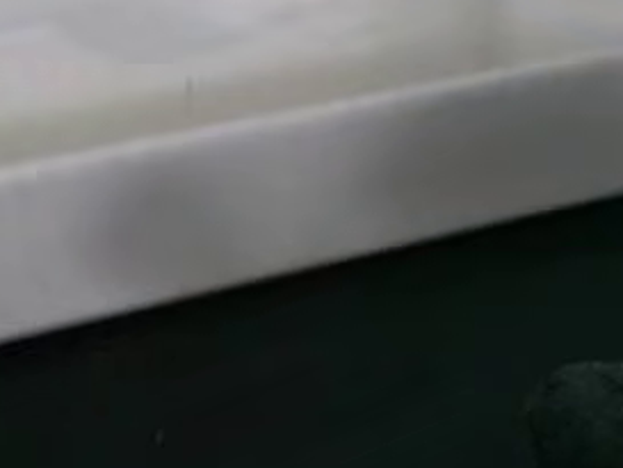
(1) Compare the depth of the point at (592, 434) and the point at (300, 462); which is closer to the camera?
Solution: Should be the point at (592, 434).
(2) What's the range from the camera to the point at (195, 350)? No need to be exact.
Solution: 162 mm.
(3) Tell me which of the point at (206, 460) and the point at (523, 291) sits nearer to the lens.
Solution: The point at (206, 460) is closest.
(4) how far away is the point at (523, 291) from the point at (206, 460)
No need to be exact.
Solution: Roughly 71 mm.
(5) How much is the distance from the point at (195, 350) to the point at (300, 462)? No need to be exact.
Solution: It's about 29 mm.
